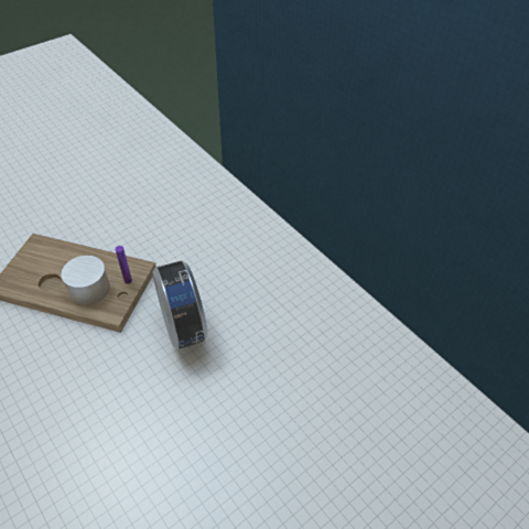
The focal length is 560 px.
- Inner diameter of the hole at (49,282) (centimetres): 2.5
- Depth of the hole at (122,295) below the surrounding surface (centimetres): 0.4
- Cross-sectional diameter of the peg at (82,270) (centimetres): 4.4
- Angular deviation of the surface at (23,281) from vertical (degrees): 90
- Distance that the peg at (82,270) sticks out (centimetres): 3.0
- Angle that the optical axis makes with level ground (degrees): 49
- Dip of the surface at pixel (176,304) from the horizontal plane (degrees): 37
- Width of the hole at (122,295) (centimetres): 1.1
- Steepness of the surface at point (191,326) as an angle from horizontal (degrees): 71
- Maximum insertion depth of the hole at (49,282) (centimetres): 0.7
